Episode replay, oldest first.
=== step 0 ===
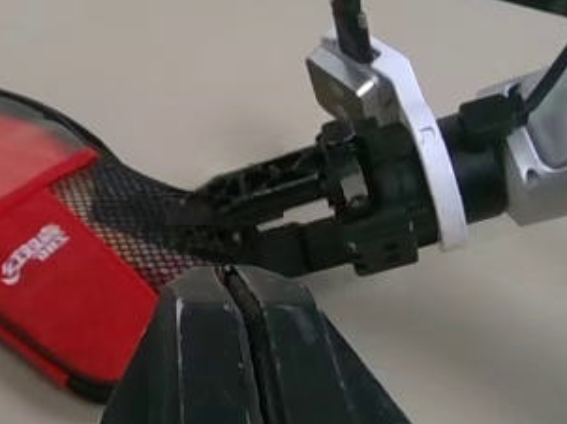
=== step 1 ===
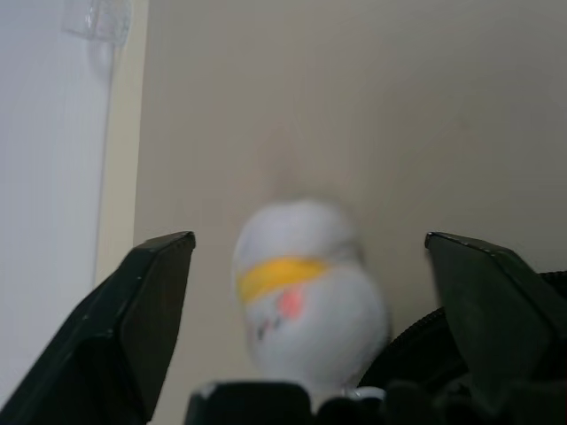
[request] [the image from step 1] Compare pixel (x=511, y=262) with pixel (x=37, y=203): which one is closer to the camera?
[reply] Pixel (x=511, y=262)
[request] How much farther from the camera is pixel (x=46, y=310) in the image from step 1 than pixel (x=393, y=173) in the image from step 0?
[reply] 7.3 in
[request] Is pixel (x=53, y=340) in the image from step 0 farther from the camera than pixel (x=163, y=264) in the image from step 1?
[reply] Yes
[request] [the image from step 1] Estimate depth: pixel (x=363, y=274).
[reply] 4.5 in
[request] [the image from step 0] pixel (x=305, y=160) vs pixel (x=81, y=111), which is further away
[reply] Pixel (x=81, y=111)
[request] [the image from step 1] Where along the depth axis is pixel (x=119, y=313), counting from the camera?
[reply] 2.4 in
